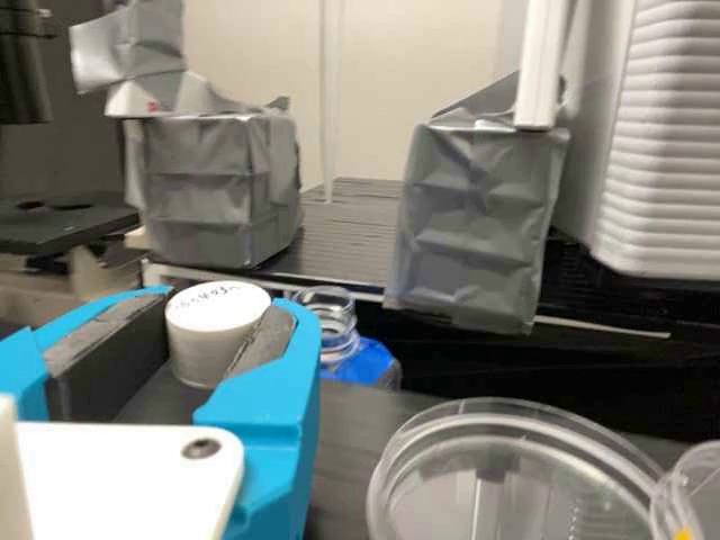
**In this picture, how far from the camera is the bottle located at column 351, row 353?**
~26.9 cm

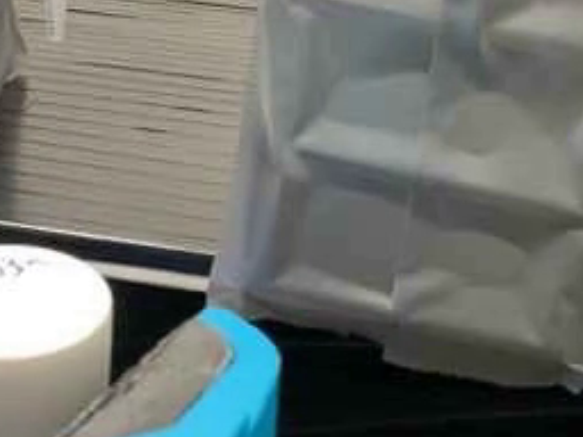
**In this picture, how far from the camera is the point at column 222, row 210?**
~31.1 cm

